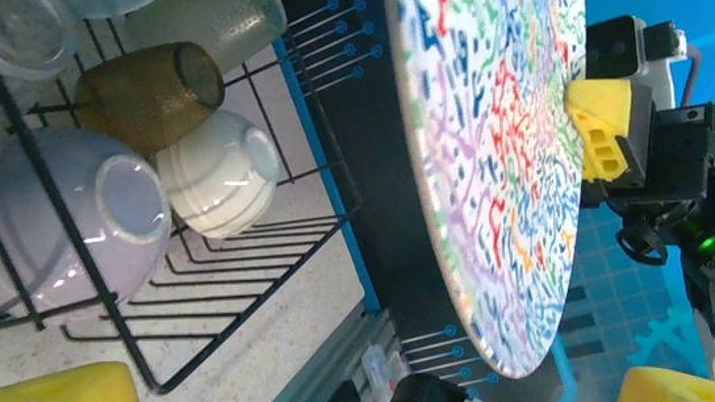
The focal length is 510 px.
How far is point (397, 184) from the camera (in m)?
0.798
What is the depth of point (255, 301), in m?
0.309
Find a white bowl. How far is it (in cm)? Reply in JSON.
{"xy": [217, 187], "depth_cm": 39.9}
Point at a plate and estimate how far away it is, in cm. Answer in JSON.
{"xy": [500, 128], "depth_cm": 16.3}
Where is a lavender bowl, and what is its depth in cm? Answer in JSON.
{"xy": [26, 200], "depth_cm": 24.7}
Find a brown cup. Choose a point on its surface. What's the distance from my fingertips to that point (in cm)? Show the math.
Where the fingertips would meet: at (374, 393), depth ≈ 9.3 cm
Brown cup: at (147, 95), depth ≈ 33.6 cm
Forward = object depth - fingertip depth = 33.6 - 9.3 = 24.3 cm
Right of the fingertips ≈ -14.6 cm
Down from the fingertips ≈ -10.7 cm
Total distance = √(forward² + right² + down²) = √(24.3² + (-14.6)² + (-10.7)²) = 30.3 cm
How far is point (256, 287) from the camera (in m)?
0.520
